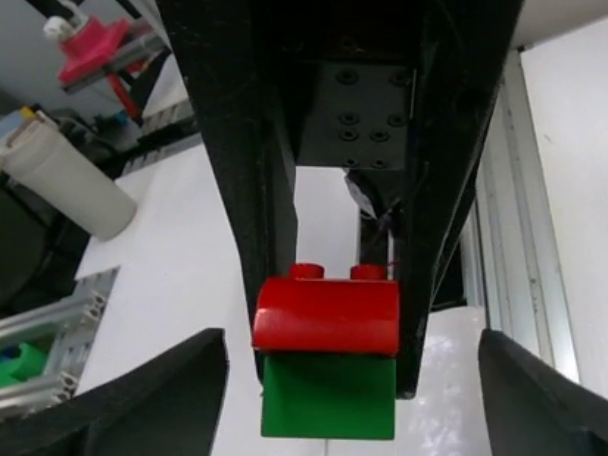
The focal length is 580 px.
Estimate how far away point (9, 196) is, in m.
1.823
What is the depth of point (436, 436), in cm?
45.1
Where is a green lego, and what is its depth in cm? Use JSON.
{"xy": [329, 397], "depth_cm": 13.6}
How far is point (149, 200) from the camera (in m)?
0.865
